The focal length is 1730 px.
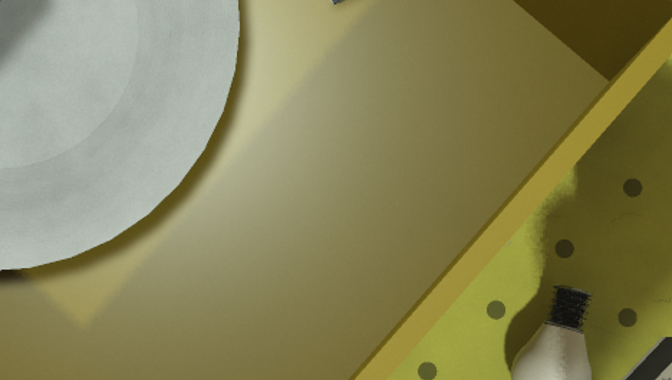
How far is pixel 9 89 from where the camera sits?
28.82 inches

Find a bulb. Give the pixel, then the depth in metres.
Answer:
[556, 359], 0.695 metres

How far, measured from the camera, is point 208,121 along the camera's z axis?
28.11 inches

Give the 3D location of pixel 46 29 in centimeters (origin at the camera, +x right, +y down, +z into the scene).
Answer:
(-12.3, -6.9, 73.4)

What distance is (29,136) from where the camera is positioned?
2.395ft

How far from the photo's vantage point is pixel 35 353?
72.6 centimetres

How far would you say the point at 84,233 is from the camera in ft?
2.335

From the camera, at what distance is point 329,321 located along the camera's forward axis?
726 mm

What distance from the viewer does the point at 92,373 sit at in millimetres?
725

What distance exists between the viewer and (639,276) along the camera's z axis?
0.729 metres

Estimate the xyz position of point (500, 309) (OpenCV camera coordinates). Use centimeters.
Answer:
(6.9, 5.0, 72.8)
